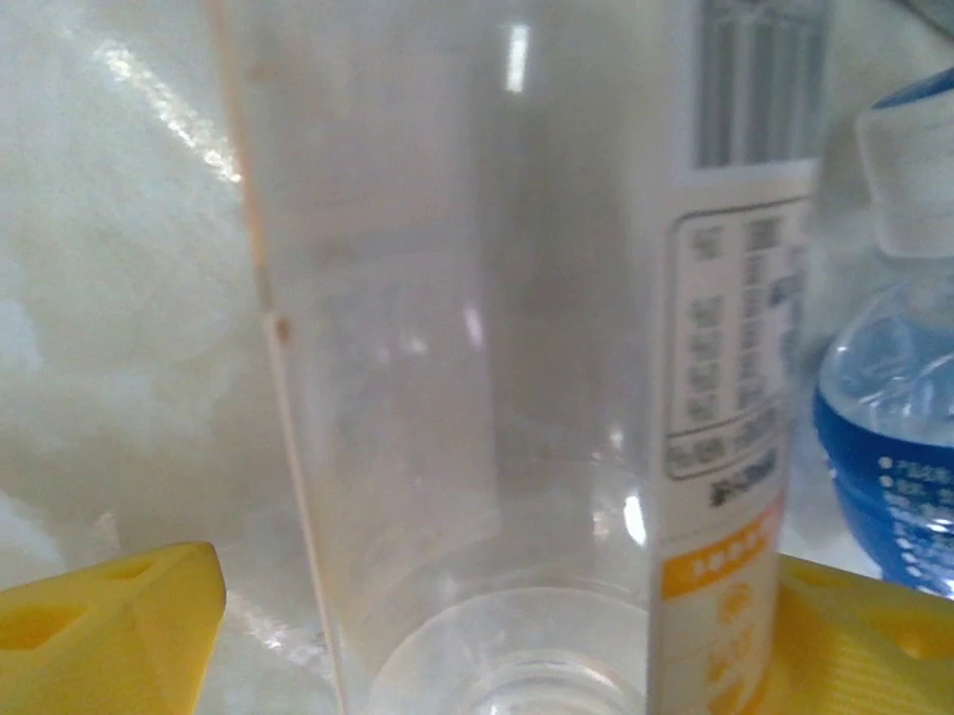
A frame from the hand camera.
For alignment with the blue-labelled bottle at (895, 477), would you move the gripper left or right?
right
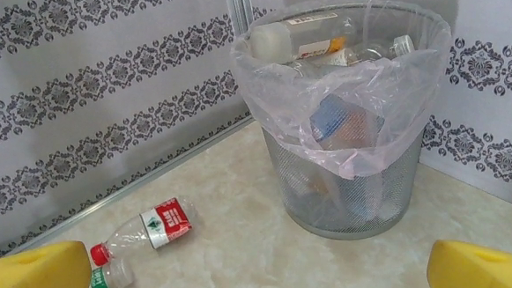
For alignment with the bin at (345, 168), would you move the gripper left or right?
right
